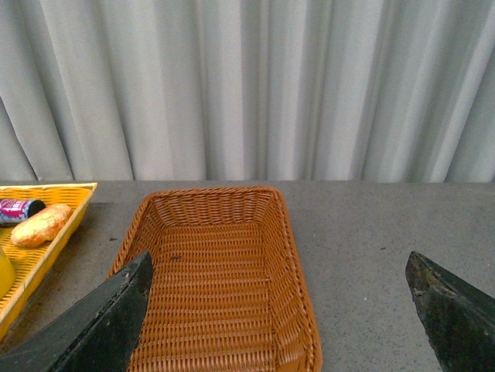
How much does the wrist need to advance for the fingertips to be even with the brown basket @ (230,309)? 193 millimetres.
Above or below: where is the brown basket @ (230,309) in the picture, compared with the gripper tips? In the picture, the brown basket @ (230,309) is below the gripper tips.
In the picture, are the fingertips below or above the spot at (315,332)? In the picture, the fingertips are above the spot at (315,332).
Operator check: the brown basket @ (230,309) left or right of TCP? Looks like left.
